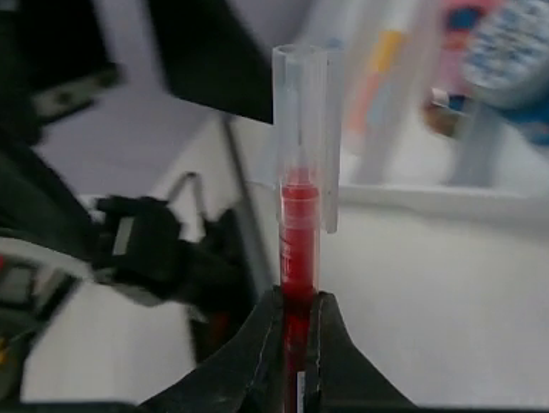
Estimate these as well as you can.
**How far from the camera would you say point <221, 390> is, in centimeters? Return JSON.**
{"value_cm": 8.2}

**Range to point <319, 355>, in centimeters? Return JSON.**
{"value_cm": 9.6}

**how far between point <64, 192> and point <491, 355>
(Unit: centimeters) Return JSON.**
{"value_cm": 26.9}

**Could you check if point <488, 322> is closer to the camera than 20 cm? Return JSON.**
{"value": false}

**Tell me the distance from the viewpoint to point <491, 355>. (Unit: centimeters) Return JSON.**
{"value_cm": 32.4}

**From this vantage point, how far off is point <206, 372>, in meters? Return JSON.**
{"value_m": 0.090}

